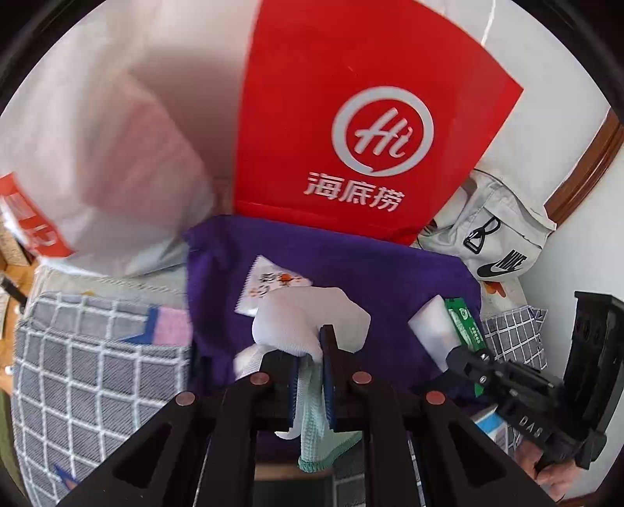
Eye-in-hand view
Seen from the camera, the point at [291, 313] lies at a depth of 10.9 centimetres.
From the lens, the point at [263, 167] is about 18.8 centimetres away.
Looking through the camera, the point at [428, 201] is about 22.5 centimetres away.
Looking at the point at [393, 116] and the point at [354, 356], the camera sits closer to the point at [354, 356].
The distance from the camera to the point at [421, 227] is 26.3 centimetres.
A string stretched from the point at [393, 116] to the point at [354, 356] would measure 16.5 centimetres.
